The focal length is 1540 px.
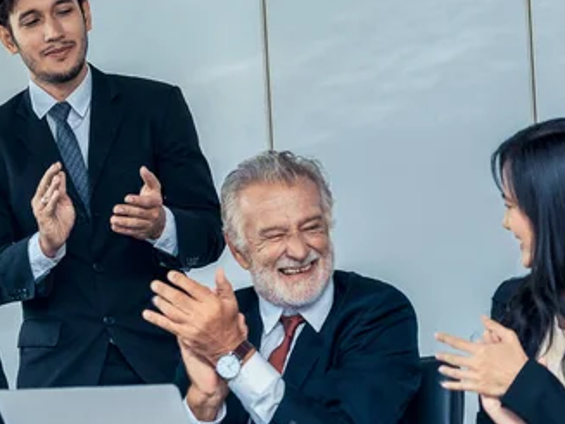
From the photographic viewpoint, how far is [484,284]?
5.37m

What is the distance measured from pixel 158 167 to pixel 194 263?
0.39 metres

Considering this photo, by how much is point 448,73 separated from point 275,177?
190 cm

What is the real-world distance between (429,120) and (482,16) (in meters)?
0.40

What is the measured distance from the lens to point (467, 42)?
534 centimetres

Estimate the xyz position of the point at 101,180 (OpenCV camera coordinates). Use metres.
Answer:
(-0.50, -0.09, 4.21)

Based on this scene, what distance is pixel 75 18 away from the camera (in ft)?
13.7

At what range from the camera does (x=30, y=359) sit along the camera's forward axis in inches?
164

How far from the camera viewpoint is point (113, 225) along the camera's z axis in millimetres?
3797

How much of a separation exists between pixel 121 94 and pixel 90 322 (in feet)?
2.11

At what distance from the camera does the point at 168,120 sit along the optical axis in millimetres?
4259

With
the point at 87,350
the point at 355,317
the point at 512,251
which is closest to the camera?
the point at 355,317

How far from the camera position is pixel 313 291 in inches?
137

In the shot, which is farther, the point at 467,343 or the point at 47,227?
the point at 47,227

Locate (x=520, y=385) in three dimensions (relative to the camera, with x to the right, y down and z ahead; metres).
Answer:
(0.42, 0.30, 2.75)

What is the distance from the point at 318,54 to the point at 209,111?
0.44 m

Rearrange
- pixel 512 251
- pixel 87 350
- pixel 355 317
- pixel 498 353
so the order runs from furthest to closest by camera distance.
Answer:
pixel 512 251, pixel 87 350, pixel 355 317, pixel 498 353

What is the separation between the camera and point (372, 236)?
5412 millimetres

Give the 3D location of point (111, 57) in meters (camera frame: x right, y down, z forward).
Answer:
(-0.61, -0.55, 5.49)

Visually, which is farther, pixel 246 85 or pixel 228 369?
pixel 246 85

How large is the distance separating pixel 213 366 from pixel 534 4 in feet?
8.29

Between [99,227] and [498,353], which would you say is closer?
[498,353]

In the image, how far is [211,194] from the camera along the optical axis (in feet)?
13.8
